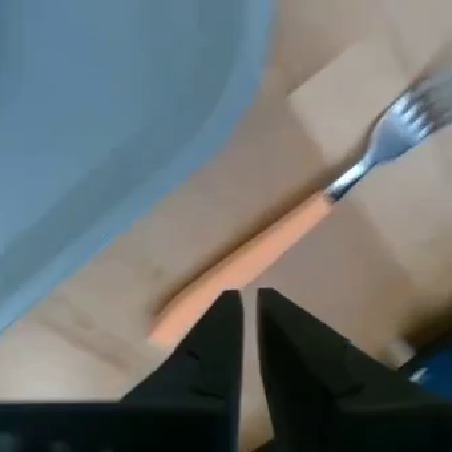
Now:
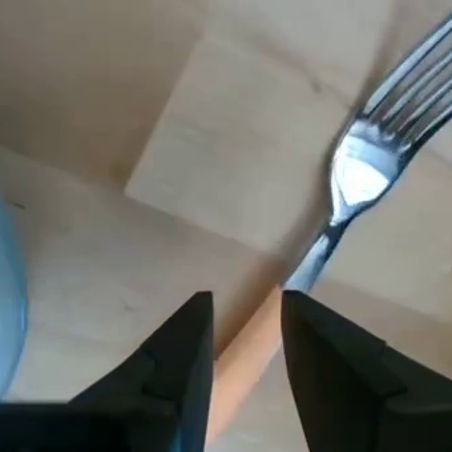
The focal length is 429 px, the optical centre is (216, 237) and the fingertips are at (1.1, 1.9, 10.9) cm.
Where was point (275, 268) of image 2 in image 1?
[325, 177]
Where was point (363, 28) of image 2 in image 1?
[436, 37]
